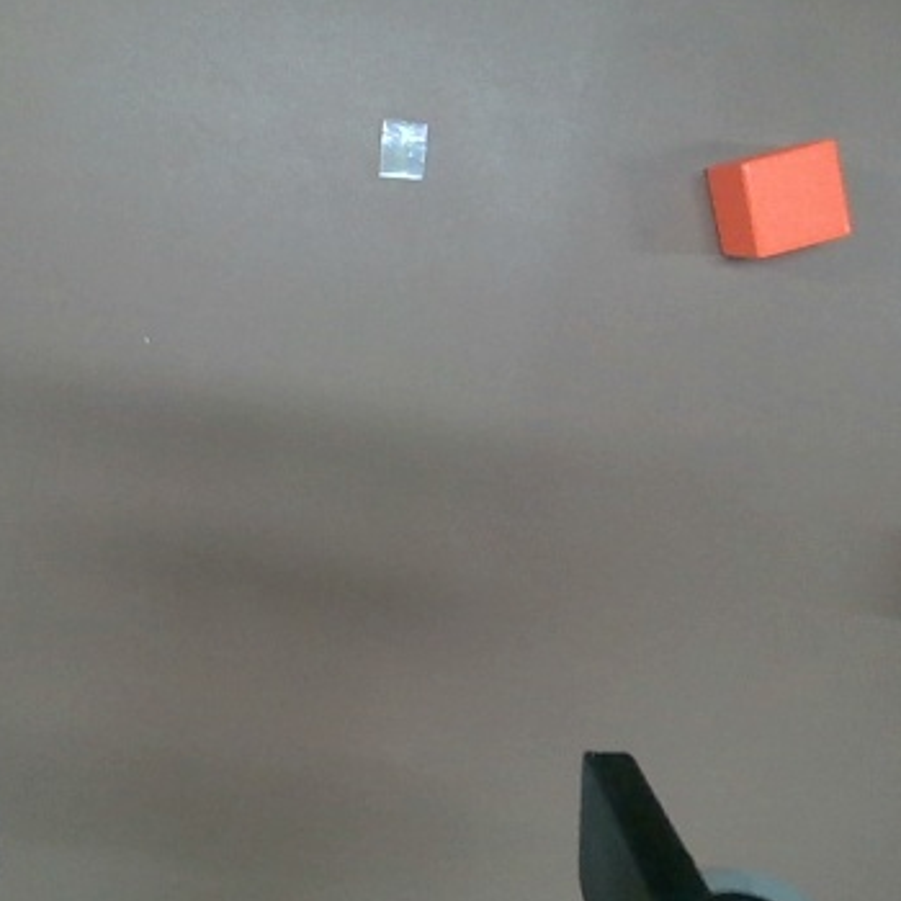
Prompt: how far r the fingers from the orange cube at 783,199
[A] 21.9 cm
[B] 5.7 cm
[C] 43.2 cm
[D] 11.1 cm
Response: [C]

